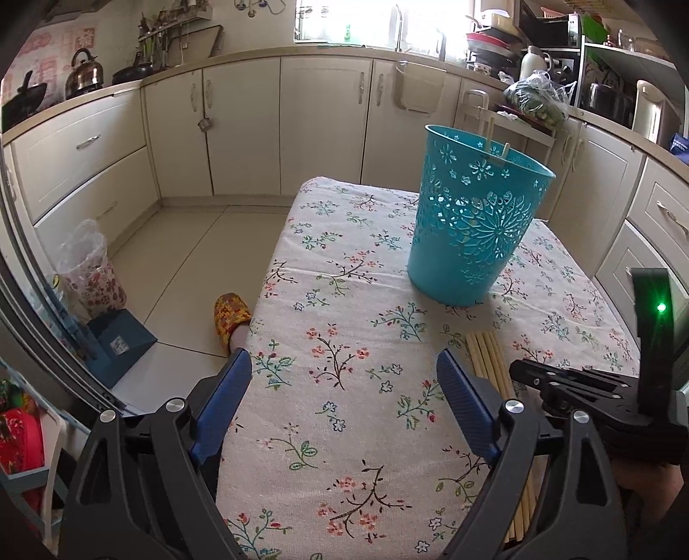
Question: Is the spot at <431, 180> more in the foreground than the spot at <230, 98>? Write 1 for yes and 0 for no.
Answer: 1

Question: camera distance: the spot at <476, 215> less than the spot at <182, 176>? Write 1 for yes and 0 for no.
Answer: 1

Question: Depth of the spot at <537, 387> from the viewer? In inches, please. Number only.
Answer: 6.1

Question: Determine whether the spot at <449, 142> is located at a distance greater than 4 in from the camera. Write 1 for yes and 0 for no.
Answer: 1

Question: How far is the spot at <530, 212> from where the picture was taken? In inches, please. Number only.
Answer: 7.0

